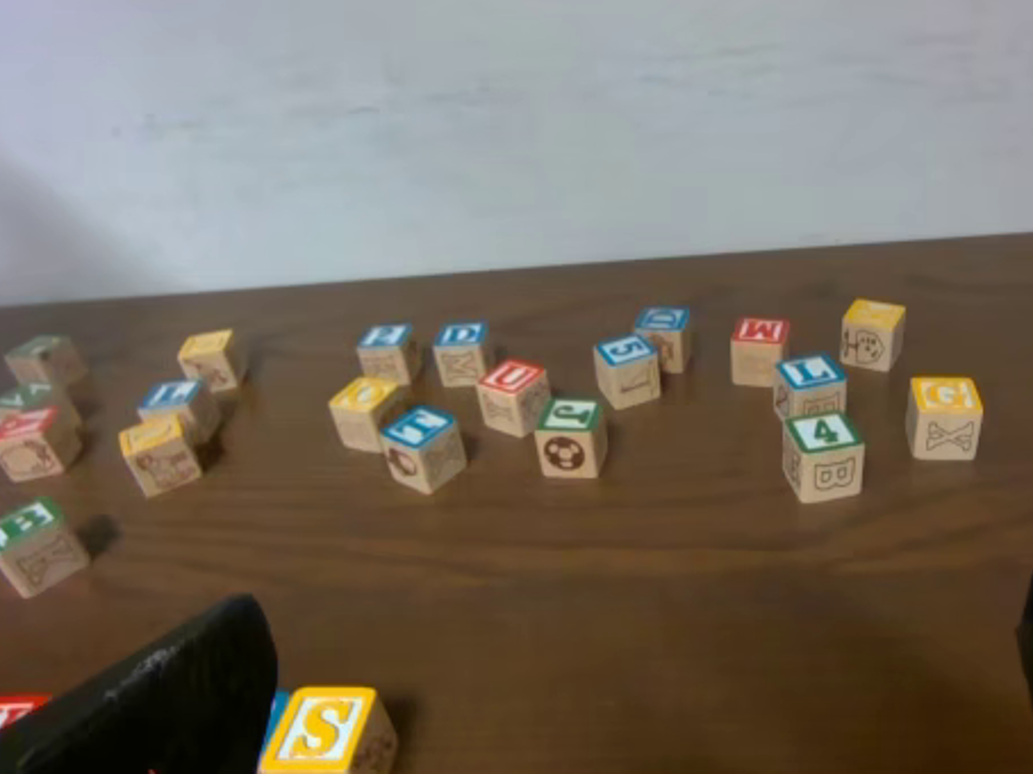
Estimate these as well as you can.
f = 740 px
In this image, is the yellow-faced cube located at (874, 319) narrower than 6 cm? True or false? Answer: true
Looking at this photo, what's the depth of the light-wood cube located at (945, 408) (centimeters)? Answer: 35.7 cm
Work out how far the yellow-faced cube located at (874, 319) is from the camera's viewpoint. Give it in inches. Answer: 17.2 in
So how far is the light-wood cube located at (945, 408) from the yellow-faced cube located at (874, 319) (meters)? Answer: 0.093 m
